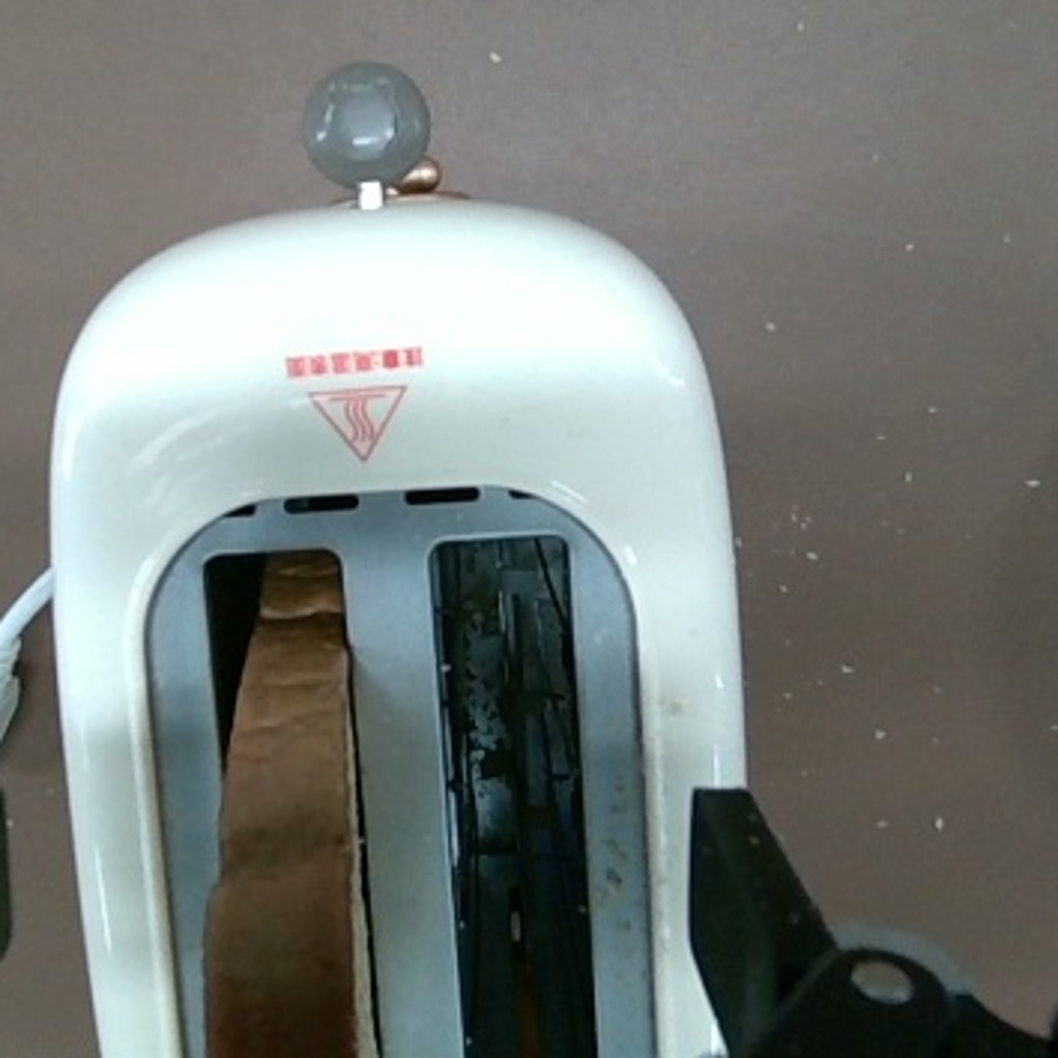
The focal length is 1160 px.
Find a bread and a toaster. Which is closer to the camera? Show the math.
Bread: pixel (288, 814), depth ≈ 17.0 cm
Toaster: pixel (393, 635), depth ≈ 21.2 cm
Depths: 17.0 < 21.2
Answer: bread
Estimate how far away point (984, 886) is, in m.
0.38
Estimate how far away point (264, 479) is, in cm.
20.6
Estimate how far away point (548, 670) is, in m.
0.23
